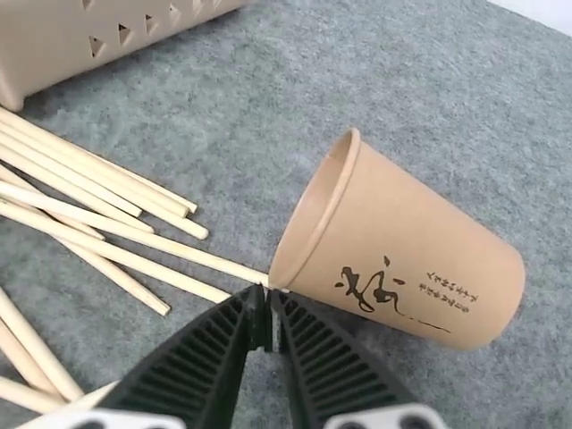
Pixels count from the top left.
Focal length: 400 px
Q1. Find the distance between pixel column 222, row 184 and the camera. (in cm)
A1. 17.3 centimeters

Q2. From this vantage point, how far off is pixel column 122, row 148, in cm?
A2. 16.8 centimeters

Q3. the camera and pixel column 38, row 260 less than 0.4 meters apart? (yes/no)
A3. Yes

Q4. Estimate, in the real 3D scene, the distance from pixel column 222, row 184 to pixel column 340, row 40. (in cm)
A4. 10.7 centimeters

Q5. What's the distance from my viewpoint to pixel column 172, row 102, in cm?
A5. 18.1 centimeters

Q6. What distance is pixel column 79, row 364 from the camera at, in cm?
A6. 14.5 centimeters

